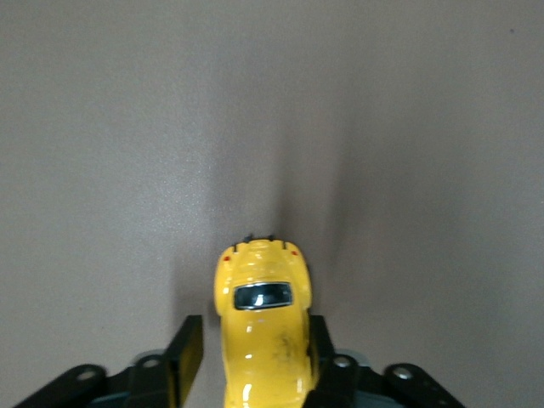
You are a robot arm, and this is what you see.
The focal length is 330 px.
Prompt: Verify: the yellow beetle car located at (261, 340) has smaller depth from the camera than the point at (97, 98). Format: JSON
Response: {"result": true}

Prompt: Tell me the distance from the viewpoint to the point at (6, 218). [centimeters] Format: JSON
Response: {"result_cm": 16.4}

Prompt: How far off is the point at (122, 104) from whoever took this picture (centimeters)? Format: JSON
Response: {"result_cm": 16.2}

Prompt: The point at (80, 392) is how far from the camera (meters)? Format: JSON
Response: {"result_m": 0.099}

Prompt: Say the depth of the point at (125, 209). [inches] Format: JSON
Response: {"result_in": 6.5}

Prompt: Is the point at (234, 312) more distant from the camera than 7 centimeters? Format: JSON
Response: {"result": true}

